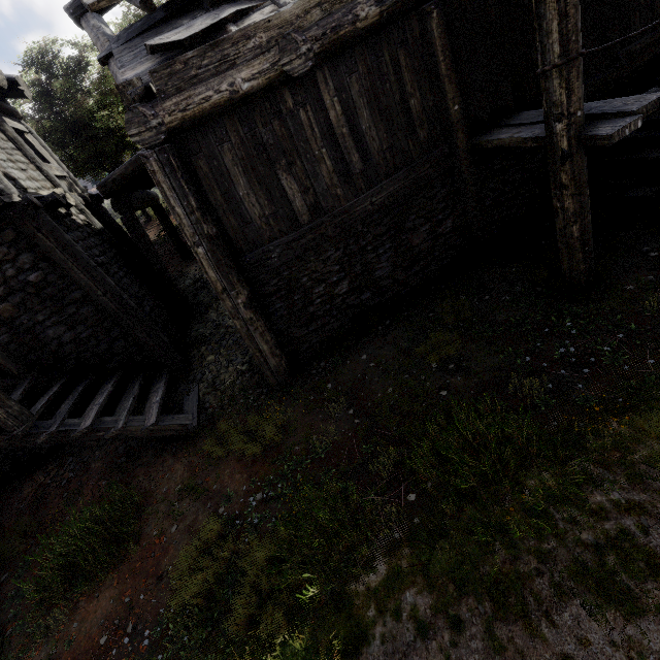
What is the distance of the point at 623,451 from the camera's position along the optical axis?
3.30 meters

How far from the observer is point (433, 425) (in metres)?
4.25

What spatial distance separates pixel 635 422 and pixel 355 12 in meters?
6.53

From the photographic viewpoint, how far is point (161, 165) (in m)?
4.91

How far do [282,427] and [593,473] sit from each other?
4.44 meters

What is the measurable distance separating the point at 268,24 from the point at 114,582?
8.59 m

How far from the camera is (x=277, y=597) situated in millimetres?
3645

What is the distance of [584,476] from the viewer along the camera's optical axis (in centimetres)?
304

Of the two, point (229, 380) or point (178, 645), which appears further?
point (229, 380)

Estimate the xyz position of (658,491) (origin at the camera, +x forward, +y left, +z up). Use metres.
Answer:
(2.91, -2.90, -1.43)

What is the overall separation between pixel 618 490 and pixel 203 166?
660 centimetres

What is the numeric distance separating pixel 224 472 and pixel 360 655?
353cm

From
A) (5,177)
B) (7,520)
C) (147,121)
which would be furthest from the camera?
(7,520)

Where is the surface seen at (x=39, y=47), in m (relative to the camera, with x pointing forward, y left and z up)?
(17.16, 15.09, 14.66)

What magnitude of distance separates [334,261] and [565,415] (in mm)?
4329

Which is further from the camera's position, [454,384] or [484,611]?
[454,384]

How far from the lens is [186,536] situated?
507 cm

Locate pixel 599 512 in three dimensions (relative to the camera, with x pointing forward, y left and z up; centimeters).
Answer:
(300, -245, -165)

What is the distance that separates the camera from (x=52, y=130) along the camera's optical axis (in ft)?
56.7

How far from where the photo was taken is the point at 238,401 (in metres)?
7.03

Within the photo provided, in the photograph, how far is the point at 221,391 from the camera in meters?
7.53

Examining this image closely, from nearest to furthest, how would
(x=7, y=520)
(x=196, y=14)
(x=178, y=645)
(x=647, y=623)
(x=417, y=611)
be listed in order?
(x=647, y=623)
(x=417, y=611)
(x=178, y=645)
(x=196, y=14)
(x=7, y=520)

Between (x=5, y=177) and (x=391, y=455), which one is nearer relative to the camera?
(x=391, y=455)
